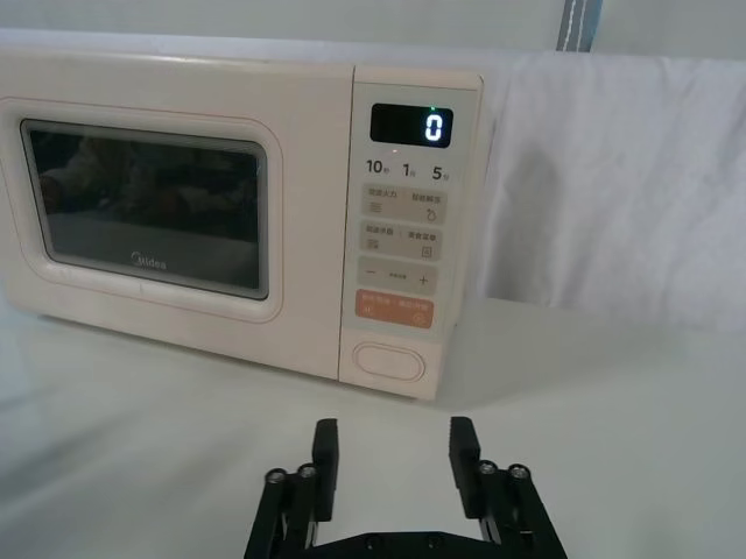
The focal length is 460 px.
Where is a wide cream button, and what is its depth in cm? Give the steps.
Location: (379, 360)
Opposite edges: (354, 355), (425, 368)
Size in pixels = √((425 - 354)² + (368 - 355)²) = 72 px
True size ≈ 5.6 cm
Distance from the camera = focal length × true size / size in pixels = 460 × 5.6 / 72 = 35.8 cm
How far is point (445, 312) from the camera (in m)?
0.332
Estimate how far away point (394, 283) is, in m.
0.333
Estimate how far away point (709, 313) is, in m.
0.600
